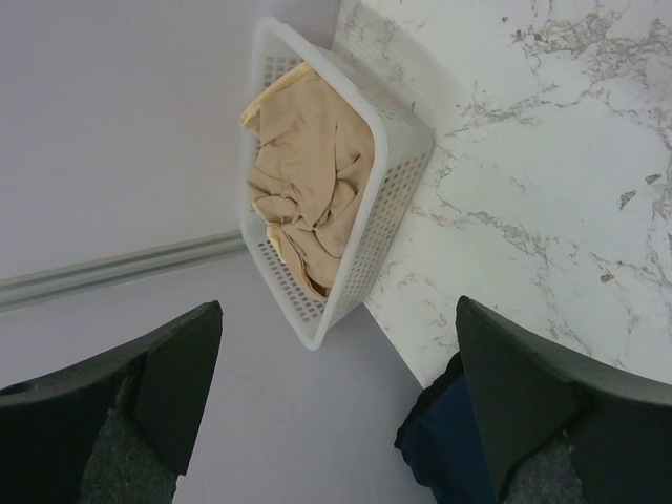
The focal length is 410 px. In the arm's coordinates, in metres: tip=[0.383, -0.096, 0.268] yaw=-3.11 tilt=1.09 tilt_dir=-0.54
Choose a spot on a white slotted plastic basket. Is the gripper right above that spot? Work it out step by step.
White slotted plastic basket: at (404, 142)
Spot straight below the gripper: (659, 206)
Gap right in the image ≈ -0.176 m
Gap up in the image ≈ 0.030 m
Image right, in the arm's axes = (cos(yaw), sin(yaw)) = (cos(-3.11), sin(-3.11)) = (-1.000, -0.032)
Image up, in the arm's axes = (-sin(yaw), cos(yaw)) = (0.032, -1.000)
Move = gap right × image right + gap up × image up = -0.176 × (-1.000, -0.032) + 0.030 × (0.032, -1.000) = (0.177, -0.024) m
Goal = tip + move = (0.383, -0.096) + (0.177, -0.024) = (0.560, -0.120) m
Distance to move = √(0.177² + (-0.024)²) = 0.179 m
Lined up (within 0.02 m)? 0.179 ≥ 0.02, so no
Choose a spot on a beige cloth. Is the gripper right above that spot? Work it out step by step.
Beige cloth: at (307, 183)
Spot straight below the gripper: (659, 206)
Gap right in the image ≈ -0.355 m
Gap up in the image ≈ -0.038 m, ignoring height (the point only appears above the landing spot because of the viewpoint)
Image right, in the arm's axes = (cos(yaw), sin(yaw)) = (cos(-3.11), sin(-3.11)) = (-1.000, -0.032)
Image up, in the arm's axes = (-sin(yaw), cos(yaw)) = (0.032, -1.000)
Move = gap right × image right + gap up × image up = -0.355 × (-1.000, -0.032) + (-0.038) × (0.032, -1.000) = (0.354, 0.049) m
Goal = tip + move = (0.383, -0.096) + (0.354, 0.049) = (0.737, -0.047) m
Distance to move = √(0.354² + 0.049²) = 0.357 m
Lined up (within 0.02 m)? 0.357 ≥ 0.02, so no
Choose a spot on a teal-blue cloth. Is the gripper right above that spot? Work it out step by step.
Teal-blue cloth: at (442, 448)
Spot straight below the gripper: (659, 206)
Gap right in the image ≈ -0.118 m
Gap up in the image ≈ -0.295 m
Image right, in the arm's axes = (cos(yaw), sin(yaw)) = (cos(-3.11), sin(-3.11)) = (-1.000, -0.032)
Image up, in the arm's axes = (-sin(yaw), cos(yaw)) = (0.032, -1.000)
Move = gap right × image right + gap up × image up = -0.118 × (-1.000, -0.032) + (-0.295) × (0.032, -1.000) = (0.109, 0.299) m
Goal = tip + move = (0.383, -0.096) + (0.109, 0.299) = (0.492, 0.203) m
Distance to move = √(0.109² + 0.299²) = 0.318 m
Lined up (within 0.02 m)? 0.318 ≥ 0.02, so no
